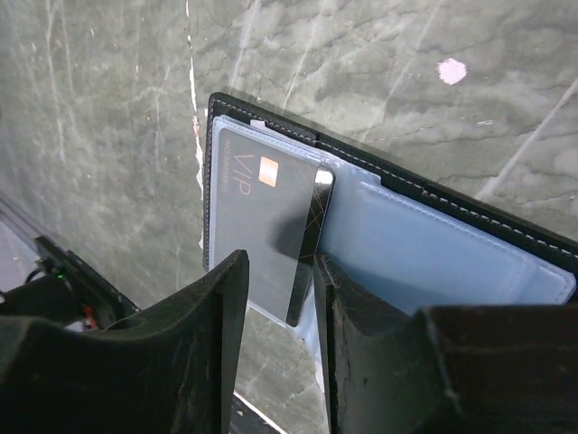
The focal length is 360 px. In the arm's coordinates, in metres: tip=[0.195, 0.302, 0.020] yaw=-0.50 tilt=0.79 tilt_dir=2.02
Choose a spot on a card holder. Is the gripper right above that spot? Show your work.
Card holder: pixel (433, 249)
Where the gripper would land: (298, 248)
Error right in the picture: about 0.055 m
Error up in the picture: about 0.020 m
Picture right, in the arm's axes = (cos(yaw), sin(yaw)) = (cos(-0.50), sin(-0.50)) = (0.878, -0.479)
Picture up, in the arm's axes = (-sin(yaw), cos(yaw)) = (0.479, 0.878)
Move = error right * picture right + error up * picture up = 0.055 * (0.878, -0.479) + 0.020 * (0.479, 0.878) = (0.058, -0.009) m
Target = tip + move = (0.195, 0.302) + (0.058, -0.009) = (0.253, 0.293) m
Length of the move = sqrt(0.058^2 + (-0.009)^2) = 0.059 m
Lined up (within 0.02 m)? 0.059 >= 0.02, so no
